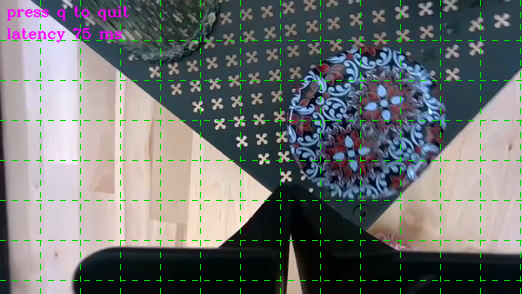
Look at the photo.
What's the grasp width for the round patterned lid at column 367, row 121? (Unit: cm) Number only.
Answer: 6.0
